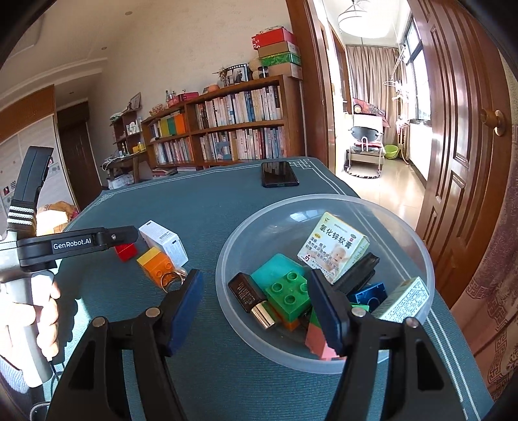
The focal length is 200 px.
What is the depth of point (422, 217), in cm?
102.1
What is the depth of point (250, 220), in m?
0.245
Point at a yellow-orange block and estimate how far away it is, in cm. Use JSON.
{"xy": [155, 262], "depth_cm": 21.0}
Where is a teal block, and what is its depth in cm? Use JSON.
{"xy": [279, 265], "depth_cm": 20.0}
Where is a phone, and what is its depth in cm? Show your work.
Pixel: (277, 174)
Endpoints: (262, 174), (294, 173)
Size in the image = √((294 − 262)² + (174 − 173)²) = 32 px
Physical size ≈ 7.5 cm
Depth = focal length × physical size ÷ size in the image = 200 × 7.5 ÷ 32 = 46.9 cm
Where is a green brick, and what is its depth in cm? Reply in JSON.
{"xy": [287, 294], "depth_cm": 14.7}
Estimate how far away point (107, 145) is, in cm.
284.5
